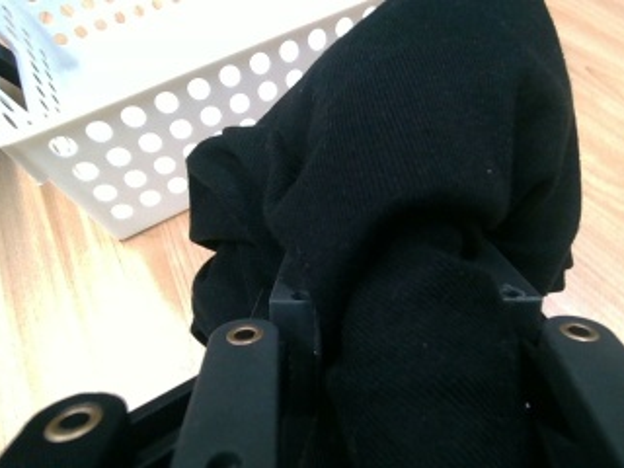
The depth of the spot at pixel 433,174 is 0.07 m.
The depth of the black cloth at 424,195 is 0.07 m.
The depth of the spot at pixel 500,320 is 0.06 m.
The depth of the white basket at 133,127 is 0.19 m.
